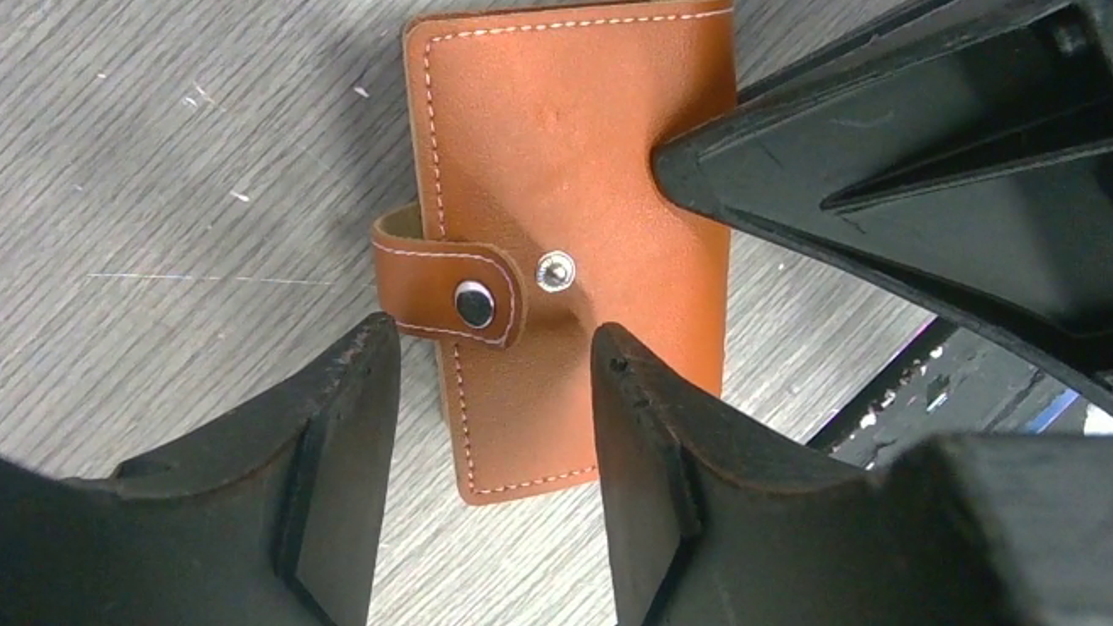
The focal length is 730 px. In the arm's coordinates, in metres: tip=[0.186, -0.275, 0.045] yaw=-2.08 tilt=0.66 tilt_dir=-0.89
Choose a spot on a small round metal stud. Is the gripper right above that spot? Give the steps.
Small round metal stud: pixel (471, 295)
Spot straight below the gripper: (491, 332)
Offset right in the image ≈ -0.006 m
Offset up in the image ≈ 0.010 m
Image right, in the arm's axes = (cos(yaw), sin(yaw)) = (cos(-2.08), sin(-2.08)) = (-0.487, -0.873)
Image up, in the arm's axes = (-sin(yaw), cos(yaw)) = (0.873, -0.487)
Move = offset right × image right + offset up × image up = -0.006 × (-0.487, -0.873) + 0.010 × (0.873, -0.487) = (0.012, 0.000) m
Target = tip + move = (0.186, -0.275) + (0.012, 0.000) = (0.198, -0.275) m
Length of the move = √(0.012² + 0.000²) = 0.012 m
Lined up (within 0.02 m)? 0.012 < 0.02, so yes
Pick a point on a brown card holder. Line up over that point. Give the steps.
Brown card holder: pixel (542, 247)
Spot straight below the gripper: (491, 332)
Offset right in the image ≈ 0.011 m
Offset up in the image ≈ 0.018 m
Image right, in the arm's axes = (cos(yaw), sin(yaw)) = (cos(-2.08), sin(-2.08)) = (-0.487, -0.873)
Image up, in the arm's axes = (-sin(yaw), cos(yaw)) = (0.873, -0.487)
Move = offset right × image right + offset up × image up = 0.011 × (-0.487, -0.873) + 0.018 × (0.873, -0.487) = (0.010, -0.018) m
Target = tip + move = (0.186, -0.275) + (0.010, -0.018) = (0.196, -0.293) m
Length of the move = √(0.010² + (-0.018)²) = 0.021 m
Lined up already (within 0.02 m)? 0.021 ≥ 0.02, so no
